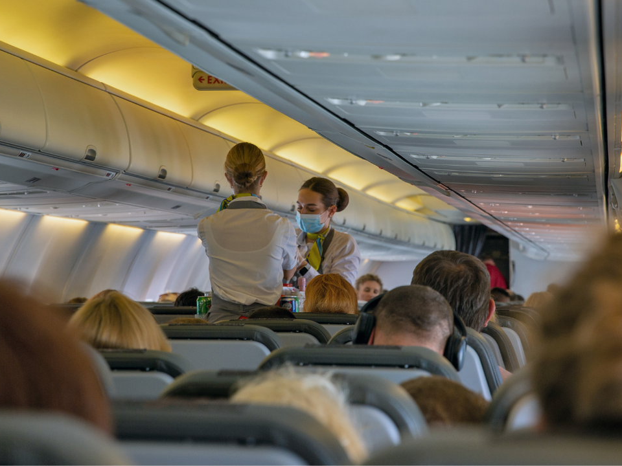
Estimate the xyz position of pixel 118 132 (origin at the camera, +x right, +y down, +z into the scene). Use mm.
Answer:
(-2042, -1072, 7516)

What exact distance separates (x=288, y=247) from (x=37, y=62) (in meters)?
3.59

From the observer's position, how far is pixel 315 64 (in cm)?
337

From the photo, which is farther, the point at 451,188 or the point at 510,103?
the point at 451,188

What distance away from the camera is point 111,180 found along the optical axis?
784cm

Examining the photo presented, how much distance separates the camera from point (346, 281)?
4.82 meters

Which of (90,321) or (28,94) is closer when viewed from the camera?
(90,321)

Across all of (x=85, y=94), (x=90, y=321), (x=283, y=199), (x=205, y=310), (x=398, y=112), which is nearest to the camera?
(x=90, y=321)

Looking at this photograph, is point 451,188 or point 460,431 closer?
point 460,431

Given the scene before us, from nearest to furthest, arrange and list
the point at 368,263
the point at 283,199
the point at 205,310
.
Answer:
the point at 205,310 < the point at 283,199 < the point at 368,263

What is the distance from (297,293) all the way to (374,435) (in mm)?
3877

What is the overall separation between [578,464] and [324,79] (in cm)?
317

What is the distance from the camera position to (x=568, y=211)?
401 inches

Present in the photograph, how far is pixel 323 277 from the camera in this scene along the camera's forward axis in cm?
469

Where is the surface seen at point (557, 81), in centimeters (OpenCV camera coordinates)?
(123, -76, 349)

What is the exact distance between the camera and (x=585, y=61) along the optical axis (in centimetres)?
313

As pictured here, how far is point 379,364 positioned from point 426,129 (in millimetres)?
3064

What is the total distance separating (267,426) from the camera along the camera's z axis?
105 centimetres

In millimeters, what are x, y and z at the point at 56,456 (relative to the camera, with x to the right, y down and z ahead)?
(-243, 214, 677)

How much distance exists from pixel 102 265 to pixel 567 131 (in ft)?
34.1

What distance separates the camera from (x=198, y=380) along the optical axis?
5.16 ft

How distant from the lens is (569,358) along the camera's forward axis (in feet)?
2.52

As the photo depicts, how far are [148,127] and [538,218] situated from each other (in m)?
6.63
